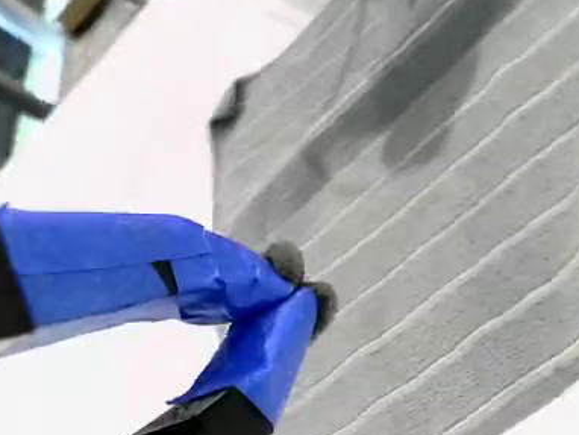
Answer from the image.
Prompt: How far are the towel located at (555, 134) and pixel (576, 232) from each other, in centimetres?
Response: They're about 4 cm apart.

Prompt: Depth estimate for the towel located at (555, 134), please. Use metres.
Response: 0.22 m, roughly.

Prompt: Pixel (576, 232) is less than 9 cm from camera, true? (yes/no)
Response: no

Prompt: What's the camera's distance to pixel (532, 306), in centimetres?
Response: Close to 20 cm.

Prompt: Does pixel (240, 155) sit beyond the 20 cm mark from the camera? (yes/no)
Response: yes

